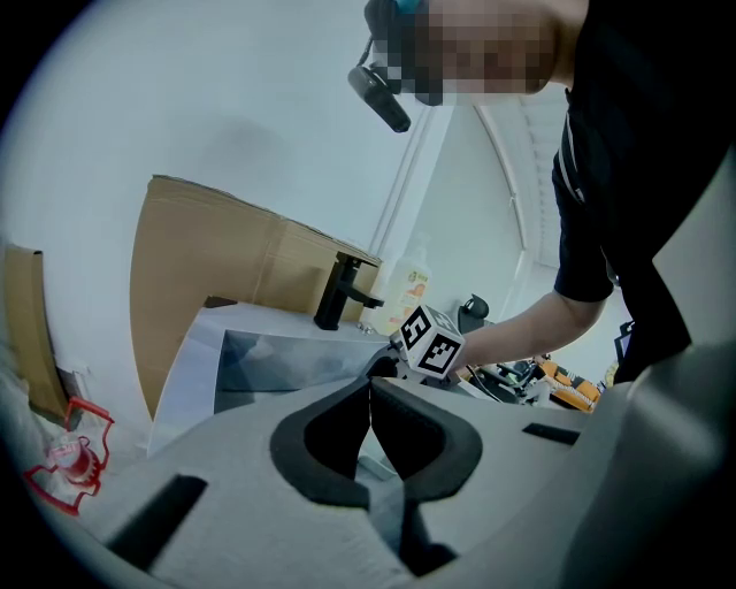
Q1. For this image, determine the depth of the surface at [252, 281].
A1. 33.8 centimetres or so.

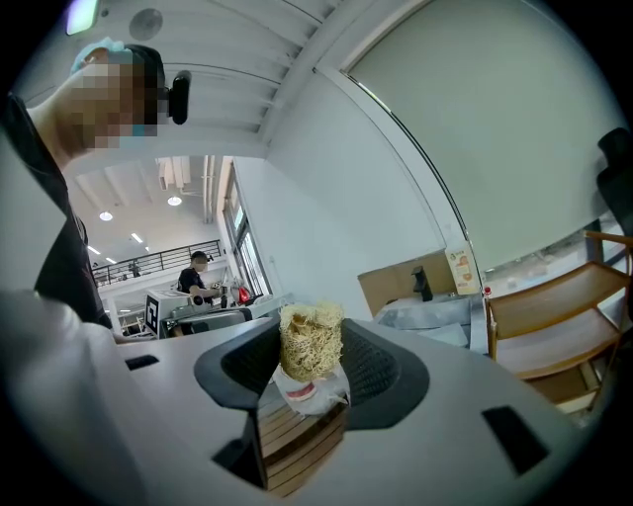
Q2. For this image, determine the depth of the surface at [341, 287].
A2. 120.0 centimetres or so.

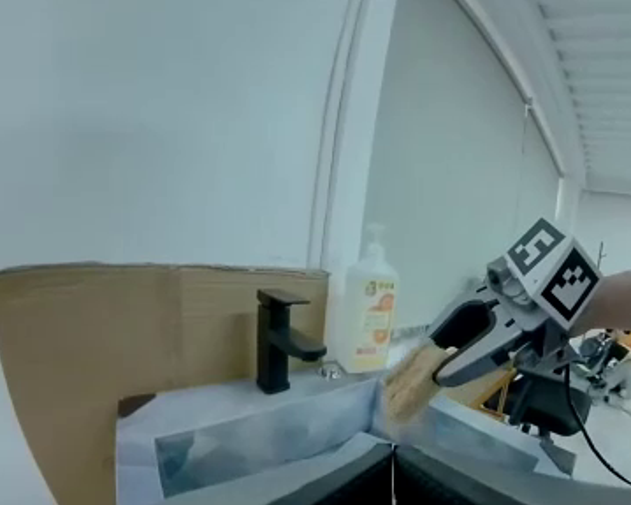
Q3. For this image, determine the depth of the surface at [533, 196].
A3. 190.1 centimetres or so.

